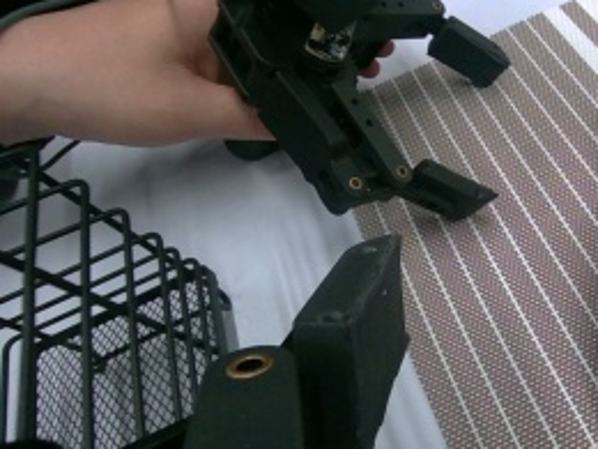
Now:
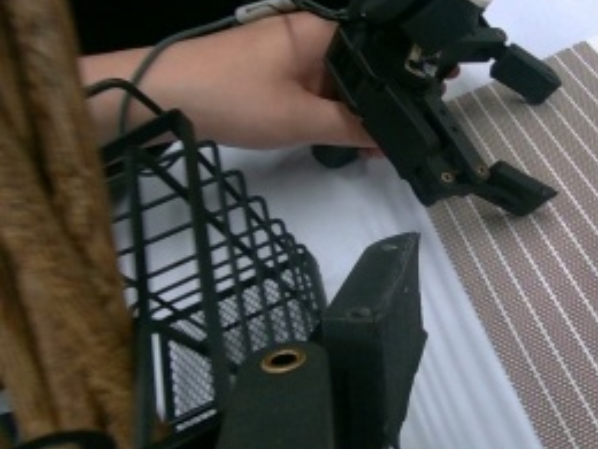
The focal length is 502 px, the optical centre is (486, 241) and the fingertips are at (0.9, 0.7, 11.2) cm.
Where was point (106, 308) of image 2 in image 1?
out of view
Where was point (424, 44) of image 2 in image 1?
[323, 21]
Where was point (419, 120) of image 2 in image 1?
[320, 114]
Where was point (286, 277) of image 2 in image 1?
[189, 291]
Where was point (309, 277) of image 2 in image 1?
[207, 293]
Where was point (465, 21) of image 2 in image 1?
out of view
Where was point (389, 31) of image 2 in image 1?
[280, 3]
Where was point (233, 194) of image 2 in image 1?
[90, 207]
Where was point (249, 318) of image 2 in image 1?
[140, 342]
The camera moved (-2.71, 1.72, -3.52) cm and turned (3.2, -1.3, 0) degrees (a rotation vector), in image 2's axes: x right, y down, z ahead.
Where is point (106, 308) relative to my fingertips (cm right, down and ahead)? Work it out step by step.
In image 1: out of view, so can't triangulate
Estimated depth ≈ 8.7 cm
Right of the camera = (x − centre x) × depth ÷ focal length = (106 − 486) × 8.7 ÷ 502 = -6.6 cm
Down from the camera = (y − centre y) × depth ÷ focal length = (308 − 241) × 8.7 ÷ 502 = 1.2 cm
Offset = (right, down, depth) − fingertips = (-6.6, 1.2, 8.7) − (0.9, 0.7, 11.2) = (-7.5, 0.5, -2.5) cm
Between the fingers? no
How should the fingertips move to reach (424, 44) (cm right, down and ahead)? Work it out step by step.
In image 1: (323, 21)
Lens distortion: small
Without the rotation = (323, 21) rotated by (-3.2, 1.3, 0) degrees = (339, 55)
Shift in x = 339 − 424 = -85 px
Pixels from centre = 339 − 486 = -147 px
Depth = (focal length × move right − pixels from centre × move ahead) ÷ shift = (502 × (-2.71) − (-147) × (-3.52)) ÷ (-85) = (-1360.42 − 517.44) ÷ (-85) = -1877.86 ÷ (-85) = 22.1 cm
Right of the camera = (x − centre x) × depth ÷ focal length = (424 − 486) × 22.1 ÷ 502 = -2.7 cm
Down from the camera = (y − centre y) × depth ÷ focal length = (44 − 241) × 22.1 ÷ 502 = -8.7 cm
Offset = (right, down, depth) − fingertips = (-2.7, -8.7, 22.1) − (0.9, 0.7, 11.2) = (-3.6, -9.4, 10.9) cm
Between the fingers? no
